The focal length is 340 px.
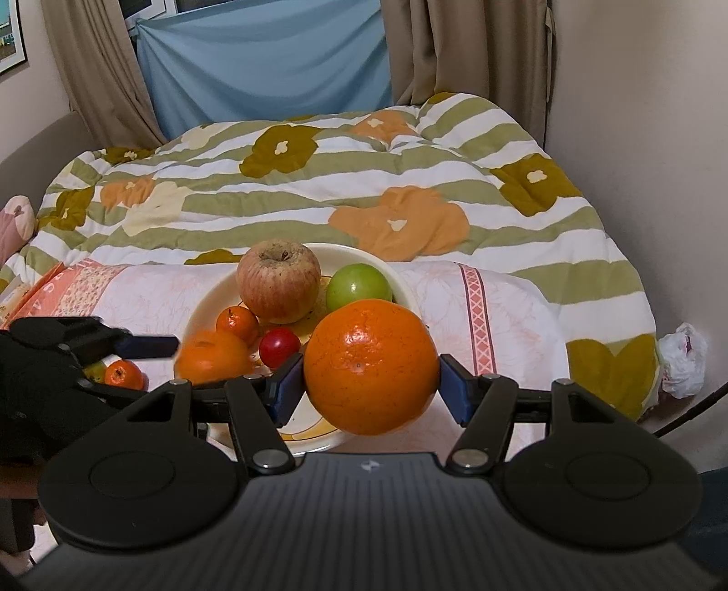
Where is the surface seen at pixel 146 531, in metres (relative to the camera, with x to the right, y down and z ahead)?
(-0.033, 0.037, 0.031)

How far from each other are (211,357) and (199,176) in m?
0.894

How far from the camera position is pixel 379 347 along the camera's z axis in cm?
11.7

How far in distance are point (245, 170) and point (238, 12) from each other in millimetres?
841

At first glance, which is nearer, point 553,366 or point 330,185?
point 553,366

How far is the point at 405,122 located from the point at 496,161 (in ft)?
1.212

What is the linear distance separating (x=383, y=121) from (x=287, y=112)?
57.5cm

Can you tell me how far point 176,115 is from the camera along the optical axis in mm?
1318

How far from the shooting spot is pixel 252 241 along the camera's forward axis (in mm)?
679

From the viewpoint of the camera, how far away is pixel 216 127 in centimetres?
109.3

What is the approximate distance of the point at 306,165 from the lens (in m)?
0.812

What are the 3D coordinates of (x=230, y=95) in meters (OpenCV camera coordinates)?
(-0.624, -0.838, 1.275)

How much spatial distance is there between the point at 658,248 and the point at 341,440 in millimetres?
870

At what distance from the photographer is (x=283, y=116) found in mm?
1355

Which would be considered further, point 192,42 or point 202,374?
point 192,42

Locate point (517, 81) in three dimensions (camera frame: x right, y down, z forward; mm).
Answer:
(576, -776, 1056)

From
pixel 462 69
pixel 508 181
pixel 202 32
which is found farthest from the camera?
pixel 202 32

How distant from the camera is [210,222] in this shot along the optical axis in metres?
0.760

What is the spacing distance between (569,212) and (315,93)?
1.159 m

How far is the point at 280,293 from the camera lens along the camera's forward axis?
24.8 centimetres

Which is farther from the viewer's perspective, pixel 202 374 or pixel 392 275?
pixel 392 275

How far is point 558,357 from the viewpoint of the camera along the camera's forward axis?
8.56 inches

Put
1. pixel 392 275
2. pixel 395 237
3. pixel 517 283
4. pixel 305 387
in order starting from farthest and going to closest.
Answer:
pixel 395 237 → pixel 517 283 → pixel 392 275 → pixel 305 387
